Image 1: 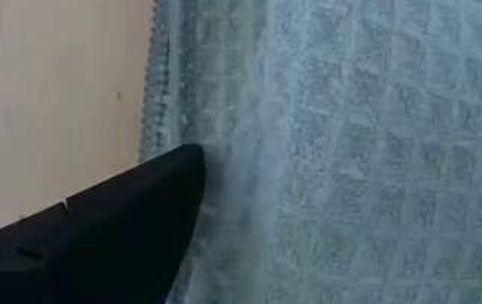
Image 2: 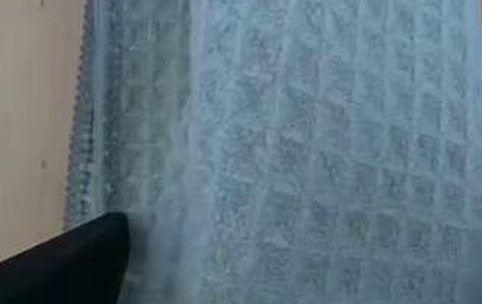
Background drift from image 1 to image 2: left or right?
Left

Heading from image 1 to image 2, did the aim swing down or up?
Up

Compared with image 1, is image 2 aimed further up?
Yes

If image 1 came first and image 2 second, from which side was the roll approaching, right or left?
Right

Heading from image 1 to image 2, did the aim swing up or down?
Up

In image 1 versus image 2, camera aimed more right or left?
Left

